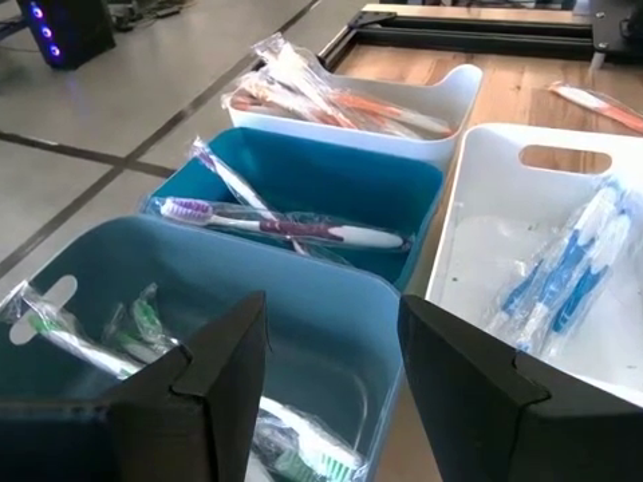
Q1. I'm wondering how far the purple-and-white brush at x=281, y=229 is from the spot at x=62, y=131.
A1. Estimated: 2.540m.

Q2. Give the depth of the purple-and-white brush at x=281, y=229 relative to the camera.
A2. Depth: 0.301m.

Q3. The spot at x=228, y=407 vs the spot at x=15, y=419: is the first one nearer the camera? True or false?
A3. False

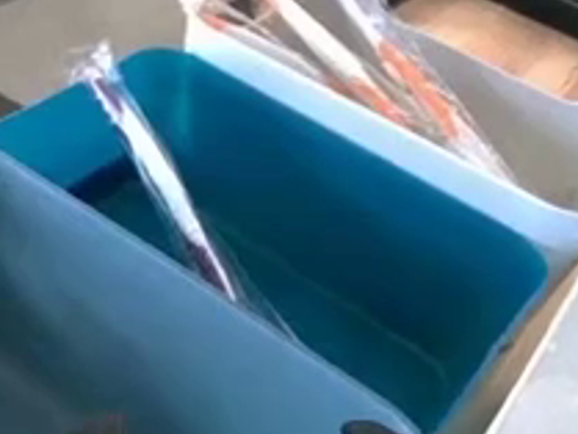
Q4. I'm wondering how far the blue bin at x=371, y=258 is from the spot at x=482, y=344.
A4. Estimated: 0.056m.

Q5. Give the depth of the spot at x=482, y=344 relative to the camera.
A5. Depth: 0.355m.

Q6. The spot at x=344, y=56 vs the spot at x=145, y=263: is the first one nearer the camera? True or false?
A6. False

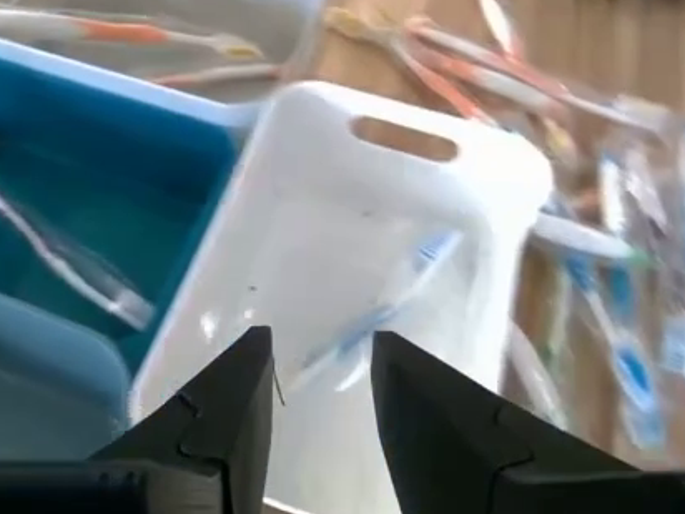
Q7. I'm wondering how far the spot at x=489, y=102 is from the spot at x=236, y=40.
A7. Estimated: 0.180m.

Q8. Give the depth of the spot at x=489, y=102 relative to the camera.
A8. Depth: 0.389m.

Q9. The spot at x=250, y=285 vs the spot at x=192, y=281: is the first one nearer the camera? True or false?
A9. False

